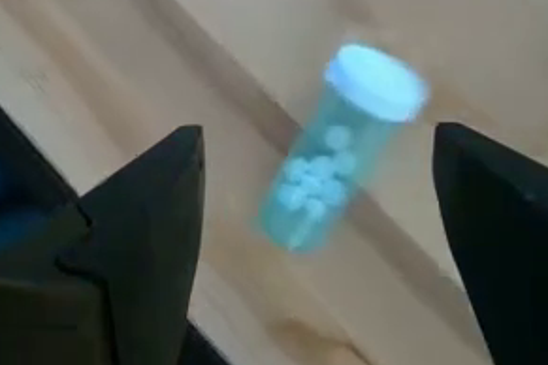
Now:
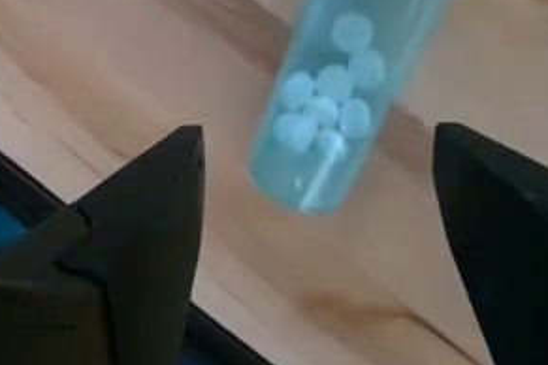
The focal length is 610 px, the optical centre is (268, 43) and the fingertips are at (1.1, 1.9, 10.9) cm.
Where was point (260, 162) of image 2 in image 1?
[264, 215]
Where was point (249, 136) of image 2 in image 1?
[259, 195]
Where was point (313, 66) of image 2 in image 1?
[309, 155]
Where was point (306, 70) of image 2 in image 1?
[304, 157]
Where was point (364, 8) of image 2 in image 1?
[347, 123]
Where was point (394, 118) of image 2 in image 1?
[359, 197]
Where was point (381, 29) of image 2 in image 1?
[356, 138]
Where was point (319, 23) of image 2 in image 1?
[317, 128]
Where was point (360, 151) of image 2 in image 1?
[334, 215]
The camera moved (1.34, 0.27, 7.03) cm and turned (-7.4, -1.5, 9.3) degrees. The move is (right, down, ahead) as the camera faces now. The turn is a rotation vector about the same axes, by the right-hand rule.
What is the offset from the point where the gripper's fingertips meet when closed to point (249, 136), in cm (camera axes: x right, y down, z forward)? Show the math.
In image 1: (259, 195)
Lens distortion: small
With the camera's turn undone = (259, 195) rotated by (7.4, 1.5, -9.3) degrees = (293, 112)
Disparity in x = 293 - 249 = 44 px
Pixels from centre = 293 - 268 = 25 px
Depth = (focal length * move right - pixels from centre * move ahead) / disparity = (610 * 1.34 - 25 * 7.03) / 44 = (817.4 - 175.75) / 44 = 641.65 / 44 = 14.6 cm
Right of the camera = (x - centre x) * depth / focal length = (249 - 268) * 14.6 / 610 = -0.5 cm
Down from the camera = (y - centre y) * depth / focal length = (136 - 43) * 14.6 / 610 = 2.2 cm
Offset = (right, down, depth) - fingertips = (-0.5, 2.2, 14.6) - (1.1, 1.9, 10.9) = (-1.6, 0.3, 3.7) cm
Would the fingertips close on that exact spot? no
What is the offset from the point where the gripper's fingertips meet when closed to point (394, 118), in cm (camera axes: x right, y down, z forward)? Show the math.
In image 1: (359, 197)
Lens distortion: small
With the camera's turn undone = (359, 197) rotated by (7.4, 1.5, -9.3) degrees = (390, 99)
Disparity in y = 99 - 118 = -19 px
Pixels from centre = 99 - 43 = 56 px
Depth = (focal length * move down - pixels from centre * move ahead) / disparity = (610 * 0.27 - 56 * 7.03) / (-19) = (164.7 - 393.68) / (-19) = -228.98 / (-19) = 12.1 cm
Right of the camera = (x - centre x) * depth / focal length = (394 - 268) * 12.1 / 610 = 2.5 cm
Down from the camera = (y - centre y) * depth / focal length = (118 - 43) * 12.1 / 610 = 1.5 cm
Offset = (right, down, depth) - fingertips = (2.5, 1.5, 12.1) - (1.1, 1.9, 10.9) = (1.4, -0.4, 1.2) cm
Would the fingertips close on that exact spot? maybe
